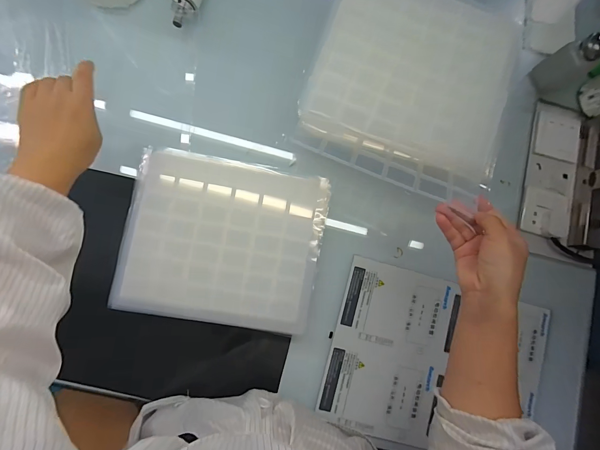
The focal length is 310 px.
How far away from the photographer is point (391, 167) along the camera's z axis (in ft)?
1.299

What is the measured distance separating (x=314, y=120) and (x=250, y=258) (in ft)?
0.717

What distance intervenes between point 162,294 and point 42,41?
46.1cm

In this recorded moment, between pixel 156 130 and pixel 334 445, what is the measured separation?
0.509m

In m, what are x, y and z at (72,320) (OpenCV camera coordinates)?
(-0.508, 0.213, 0.728)

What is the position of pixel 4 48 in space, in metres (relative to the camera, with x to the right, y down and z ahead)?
(-0.489, -0.293, 0.540)

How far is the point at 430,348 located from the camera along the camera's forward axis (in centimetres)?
51.8

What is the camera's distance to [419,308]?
0.523 metres

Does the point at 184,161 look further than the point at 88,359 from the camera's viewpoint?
No

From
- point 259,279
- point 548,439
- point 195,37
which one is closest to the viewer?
point 548,439

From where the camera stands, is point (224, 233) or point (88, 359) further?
point (88, 359)

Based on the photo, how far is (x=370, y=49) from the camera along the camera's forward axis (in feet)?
1.470

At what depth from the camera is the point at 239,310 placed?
1.511ft

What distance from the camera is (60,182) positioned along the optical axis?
370 mm

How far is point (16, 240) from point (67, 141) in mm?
136

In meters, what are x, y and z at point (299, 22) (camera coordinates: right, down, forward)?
(0.000, -0.313, 0.482)

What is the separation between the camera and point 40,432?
21.1cm

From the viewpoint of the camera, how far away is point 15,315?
0.272m

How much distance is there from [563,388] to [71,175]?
2.616ft

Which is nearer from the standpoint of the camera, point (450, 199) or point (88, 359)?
point (450, 199)

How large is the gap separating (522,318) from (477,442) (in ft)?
1.093

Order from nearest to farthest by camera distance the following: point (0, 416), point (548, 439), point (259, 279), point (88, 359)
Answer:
point (0, 416)
point (548, 439)
point (259, 279)
point (88, 359)

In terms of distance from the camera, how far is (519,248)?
32.1 cm
